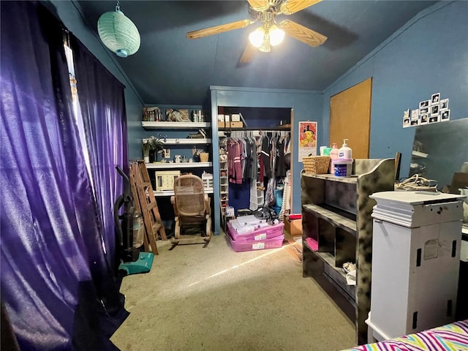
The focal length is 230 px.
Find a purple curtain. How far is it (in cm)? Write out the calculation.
Location: (103, 134)
Endpoints: (72, 36), (114, 266)
Apparent size = √((114 - 72)² + (266 - 36)²) = 234 px
Actual size ≈ 201.9 cm
Depth = focal length × actual size / apparent size = 230 × 201.9 / 234 = 198.4 cm
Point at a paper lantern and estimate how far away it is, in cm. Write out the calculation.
Location: (118, 33)
Endpoints: (104, 13), (133, 53)
Apparent size = √((133 - 104)² + (53 - 13)²) = 49 px
Actual size ≈ 34.0 cm
Depth = focal length × actual size / apparent size = 230 × 34.0 / 49 = 159.6 cm
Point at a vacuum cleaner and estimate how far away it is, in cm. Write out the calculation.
Location: (130, 233)
Endpoints: (120, 167), (136, 273)
Apparent size = √((136 - 120)² + (273 - 167)²) = 107 px
Actual size ≈ 106.7 cm
Depth = focal length × actual size / apparent size = 230 × 106.7 / 107 = 229.4 cm
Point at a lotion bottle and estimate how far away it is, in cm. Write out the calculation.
Location: (333, 157)
Endpoints: (331, 173), (335, 142)
Apparent size = √((335 - 331)² + (173 - 142)²) = 31 px
Actual size ≈ 24.9 cm
Depth = focal length × actual size / apparent size = 230 × 24.9 / 31 = 184.7 cm
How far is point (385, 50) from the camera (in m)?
2.338
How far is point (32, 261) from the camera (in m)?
1.185
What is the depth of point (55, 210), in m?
1.337
